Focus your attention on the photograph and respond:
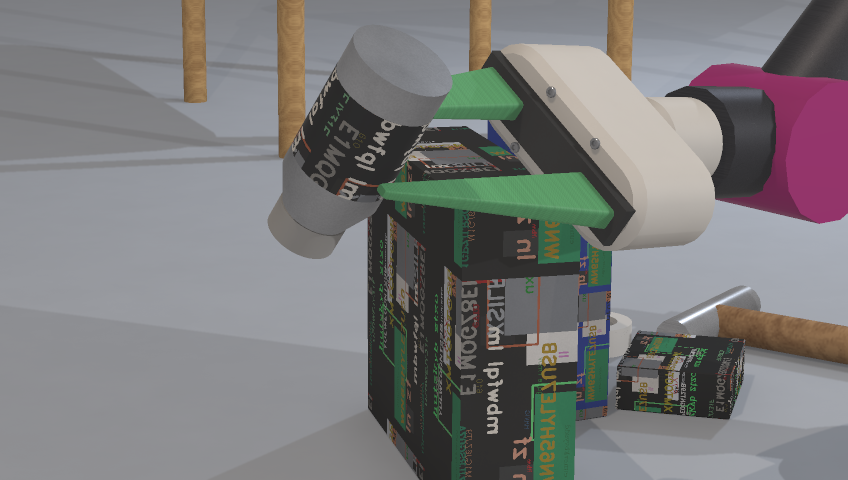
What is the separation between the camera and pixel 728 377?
1112 millimetres

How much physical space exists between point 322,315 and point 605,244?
56.7 cm

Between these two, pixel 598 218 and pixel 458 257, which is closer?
pixel 598 218

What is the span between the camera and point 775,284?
143.0cm

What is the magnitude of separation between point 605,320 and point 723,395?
0.281 feet

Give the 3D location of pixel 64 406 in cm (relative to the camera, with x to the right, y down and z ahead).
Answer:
(-22.1, 10.2, 113.5)

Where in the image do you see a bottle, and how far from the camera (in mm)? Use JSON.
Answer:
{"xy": [356, 137], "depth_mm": 705}

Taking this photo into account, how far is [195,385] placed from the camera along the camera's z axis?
3.862 feet

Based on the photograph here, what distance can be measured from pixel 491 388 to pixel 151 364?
36.3 centimetres

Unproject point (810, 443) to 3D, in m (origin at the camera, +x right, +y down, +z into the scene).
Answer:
(0.226, 0.119, 1.079)

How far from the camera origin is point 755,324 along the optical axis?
4.102 feet

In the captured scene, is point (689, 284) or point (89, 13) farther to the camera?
point (89, 13)

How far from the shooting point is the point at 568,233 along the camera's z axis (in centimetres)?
91.8

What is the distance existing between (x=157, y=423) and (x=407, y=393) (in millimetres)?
169

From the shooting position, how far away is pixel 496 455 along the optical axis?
36.83 inches

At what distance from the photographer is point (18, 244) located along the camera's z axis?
154.1 centimetres

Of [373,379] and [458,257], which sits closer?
[458,257]

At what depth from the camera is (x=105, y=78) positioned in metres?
2.439
